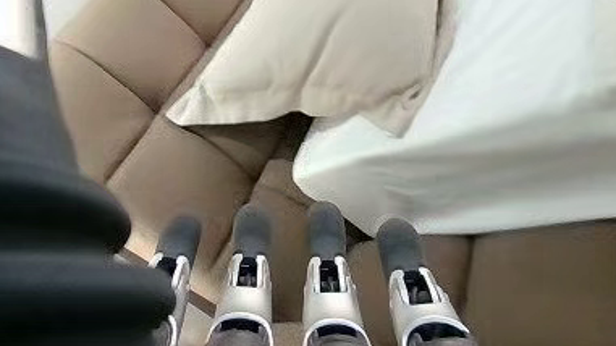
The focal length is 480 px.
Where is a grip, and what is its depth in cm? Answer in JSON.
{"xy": [401, 249], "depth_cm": 14.6}
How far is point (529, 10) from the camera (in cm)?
57.2
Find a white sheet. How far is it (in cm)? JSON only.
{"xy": [573, 109], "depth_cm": 46.2}
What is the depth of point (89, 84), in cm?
74.7
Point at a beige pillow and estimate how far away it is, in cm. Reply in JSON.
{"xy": [337, 39], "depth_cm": 70.1}
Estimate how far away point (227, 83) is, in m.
0.774
